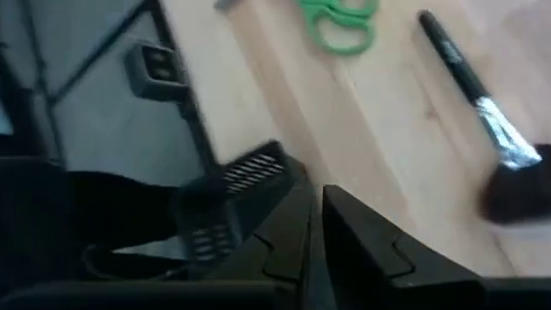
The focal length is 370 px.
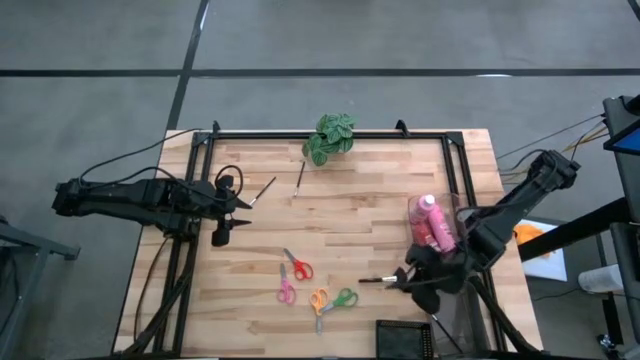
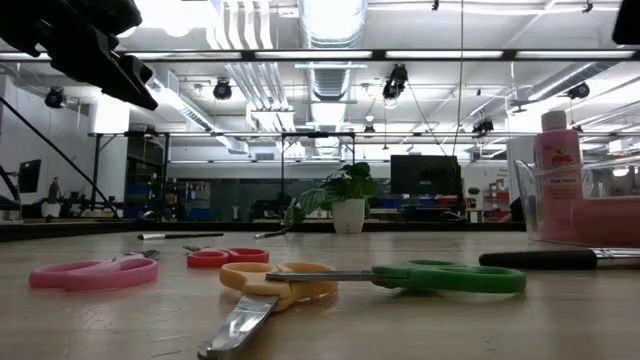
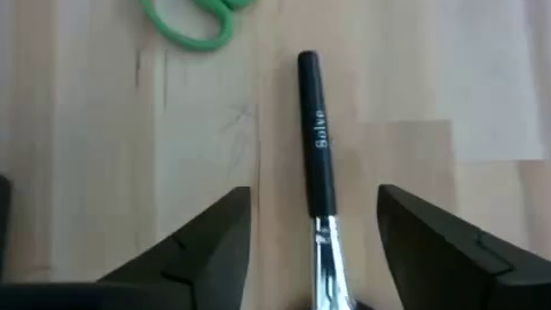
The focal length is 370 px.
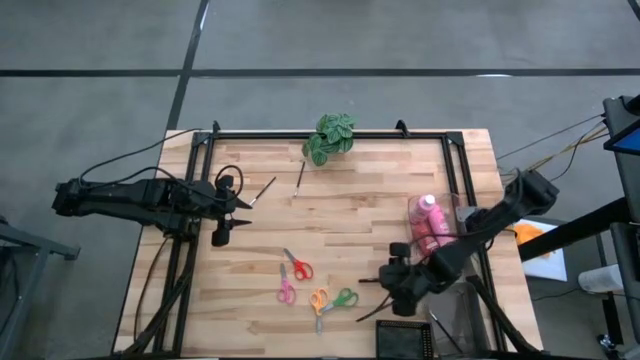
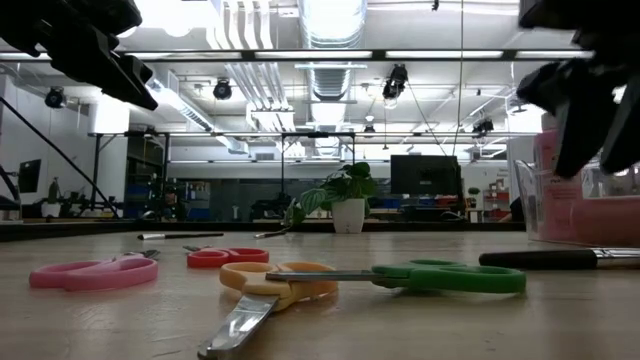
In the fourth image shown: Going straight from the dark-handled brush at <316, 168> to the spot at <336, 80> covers 4 centimetres.
